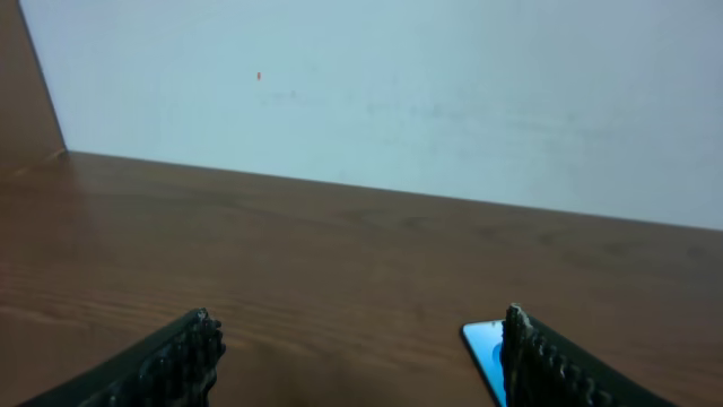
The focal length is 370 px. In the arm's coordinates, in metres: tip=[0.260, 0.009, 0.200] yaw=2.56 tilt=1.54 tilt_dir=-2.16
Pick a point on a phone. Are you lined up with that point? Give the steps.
Phone: pixel (480, 332)
Spot straight below the gripper: below the picture
Offset right in the picture: about 0.135 m
Offset up in the picture: about 0.190 m
Picture right, in the arm's axes = (cos(yaw), sin(yaw)) = (cos(2.56), sin(2.56)) = (-0.836, 0.549)
Picture up, in the arm's axes = (-sin(yaw), cos(yaw)) = (-0.549, -0.836)
Move = offset right * picture right + offset up * picture up = 0.135 * (-0.836, 0.549) + 0.190 * (-0.549, -0.836) = (-0.217, -0.085) m
Goal = tip + move = (0.260, 0.009) + (-0.217, -0.085) = (0.043, -0.076) m
Length of the move = sqrt((-0.217)^2 + (-0.085)^2) = 0.233 m
Lined up (within 0.02 m)? 0.233 >= 0.02, so no
